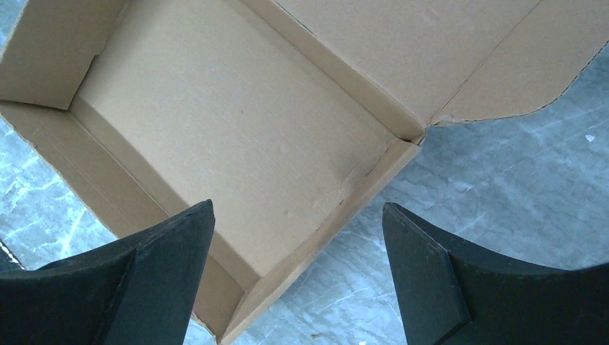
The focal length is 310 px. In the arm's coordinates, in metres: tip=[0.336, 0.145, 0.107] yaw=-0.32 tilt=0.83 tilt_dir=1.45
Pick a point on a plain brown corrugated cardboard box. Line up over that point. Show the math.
Plain brown corrugated cardboard box: pixel (229, 111)
Spot straight below the gripper: (330, 187)
Error right in the image ~ -0.083 m
Error up in the image ~ 0.060 m
Image right, in the arm's axes = (cos(yaw), sin(yaw)) = (cos(-0.32), sin(-0.32)) = (0.949, -0.315)
Image up, in the arm's axes = (-sin(yaw), cos(yaw)) = (0.315, 0.949)
Move = error right * image right + error up * image up = -0.083 * (0.949, -0.315) + 0.060 * (0.315, 0.949) = (-0.060, 0.083) m
New position = tip + move = (0.336, 0.145) + (-0.060, 0.083) = (0.276, 0.228) m
Length of the move = sqrt((-0.060)**2 + 0.083**2) = 0.102 m
Lined up to begin with (within 0.02 m)? 0.102 >= 0.02, so no
